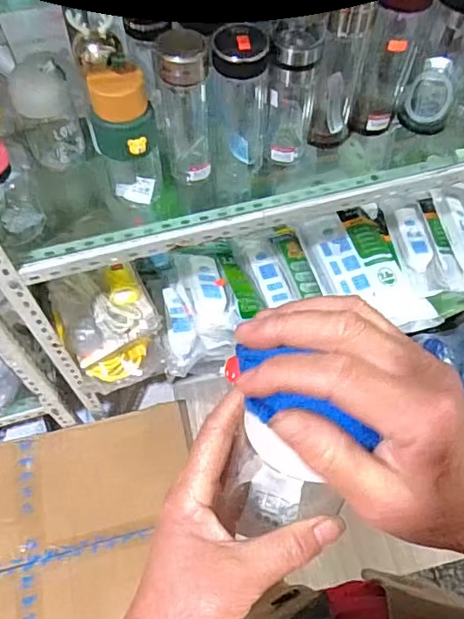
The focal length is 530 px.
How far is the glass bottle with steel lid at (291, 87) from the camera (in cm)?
67.2
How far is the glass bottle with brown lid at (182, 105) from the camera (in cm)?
65.1
